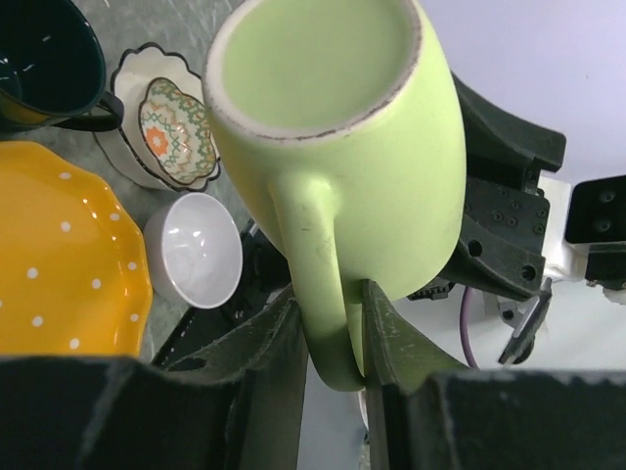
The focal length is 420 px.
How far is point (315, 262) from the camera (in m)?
0.113
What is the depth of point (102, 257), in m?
0.327
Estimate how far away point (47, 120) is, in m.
0.256
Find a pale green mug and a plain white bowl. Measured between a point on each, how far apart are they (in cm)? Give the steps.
Pale green mug: at (331, 93), depth ≈ 10.4 cm
Plain white bowl: at (190, 232), depth ≈ 43.9 cm
Gap across the image ≈ 16.8 cm
Depth gap = 43.9 − 10.4 = 33.5 cm
Distance = √(gap across the image² + depth gap²) = √(16.8² + 33.5²) = 37.5 cm
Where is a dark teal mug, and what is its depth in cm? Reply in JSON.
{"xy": [22, 61], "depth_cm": 29.2}
